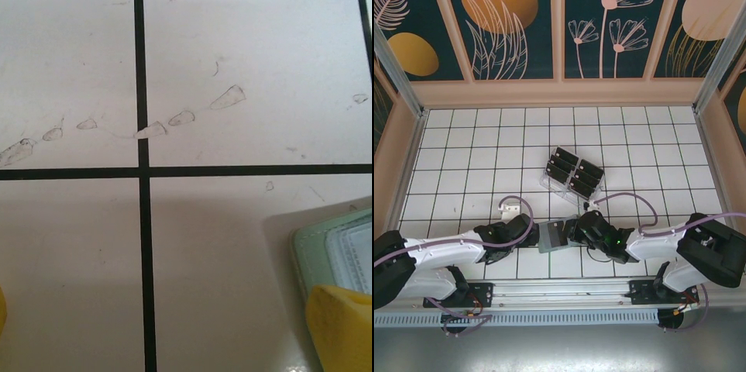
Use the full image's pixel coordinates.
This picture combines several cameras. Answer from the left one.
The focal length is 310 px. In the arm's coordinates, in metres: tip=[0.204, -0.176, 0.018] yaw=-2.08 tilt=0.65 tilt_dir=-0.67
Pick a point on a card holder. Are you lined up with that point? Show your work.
Card holder: at (354, 248)
Going straight down, the gripper lands at: (151, 292)
Gap right in the image ≈ 0.076 m
Gap up in the image ≈ 0.015 m
Image right, in the arm's axes = (cos(yaw), sin(yaw)) = (cos(-2.08), sin(-2.08)) = (-0.487, -0.873)
Image up, in the arm's axes = (-sin(yaw), cos(yaw)) = (0.873, -0.487)
Move = gap right · image right + gap up · image up = 0.076 · (-0.487, -0.873) + 0.015 · (0.873, -0.487) = (-0.024, -0.074) m
Target = tip + move = (0.204, -0.176) + (-0.024, -0.074) = (0.180, -0.250) m
Length of the move = √((-0.024)² + (-0.074)²) = 0.078 m
Lined up (within 0.02 m)? 0.078 ≥ 0.02, so no
